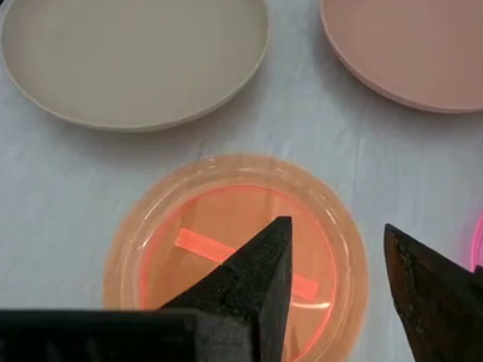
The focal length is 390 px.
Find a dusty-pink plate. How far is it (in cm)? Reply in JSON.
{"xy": [433, 30], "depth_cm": 35.1}
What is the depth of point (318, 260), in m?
0.245
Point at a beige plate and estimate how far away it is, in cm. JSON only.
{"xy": [134, 25], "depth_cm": 31.8}
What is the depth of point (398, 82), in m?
0.315
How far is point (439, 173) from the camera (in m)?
0.286
